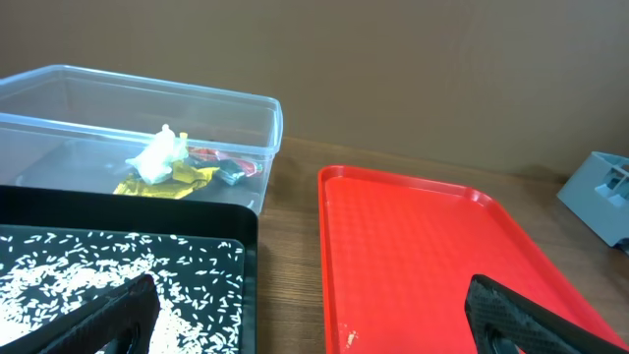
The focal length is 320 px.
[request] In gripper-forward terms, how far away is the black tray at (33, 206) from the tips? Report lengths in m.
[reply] The approach depth from the fingertips to the black tray at (33, 206) is about 0.184 metres.
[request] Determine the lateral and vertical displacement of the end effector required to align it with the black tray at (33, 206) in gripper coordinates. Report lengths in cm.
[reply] In the gripper's frame, pointing the fingers straight at the black tray at (33, 206) calls for a shift of 26.5 centimetres left and 8.4 centimetres down.
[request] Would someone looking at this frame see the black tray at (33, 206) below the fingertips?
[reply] No.
